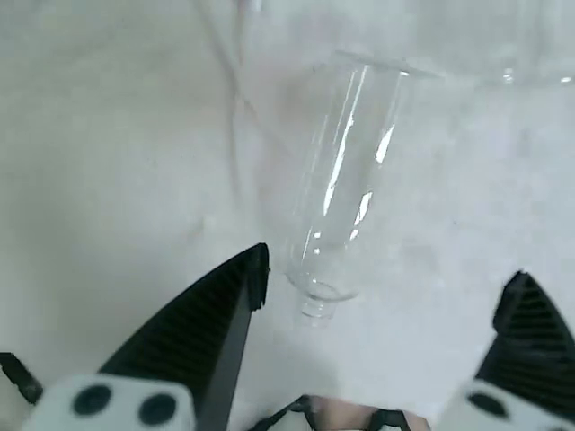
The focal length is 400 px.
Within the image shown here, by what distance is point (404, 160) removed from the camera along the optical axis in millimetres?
185

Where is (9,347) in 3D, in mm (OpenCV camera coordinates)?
(-164, 76, 231)

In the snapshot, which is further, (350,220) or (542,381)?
(350,220)

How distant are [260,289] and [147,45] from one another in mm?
124

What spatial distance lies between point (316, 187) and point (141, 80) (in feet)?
0.308

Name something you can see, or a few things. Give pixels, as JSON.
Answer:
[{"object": "clear bottle", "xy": [347, 180]}]

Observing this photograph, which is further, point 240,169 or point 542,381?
point 240,169

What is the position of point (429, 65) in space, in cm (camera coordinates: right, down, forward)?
(5.6, -6.3, 17.0)

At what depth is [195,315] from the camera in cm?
10.2

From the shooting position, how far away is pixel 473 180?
18.6cm

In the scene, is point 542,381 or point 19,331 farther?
point 19,331

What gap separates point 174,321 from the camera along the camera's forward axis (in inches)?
3.89

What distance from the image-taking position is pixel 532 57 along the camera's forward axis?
16.7 cm

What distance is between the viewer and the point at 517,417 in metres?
0.070

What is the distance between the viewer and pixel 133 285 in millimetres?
215

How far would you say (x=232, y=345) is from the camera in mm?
103

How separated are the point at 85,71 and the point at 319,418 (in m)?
0.220

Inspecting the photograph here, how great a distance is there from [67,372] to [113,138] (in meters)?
0.142
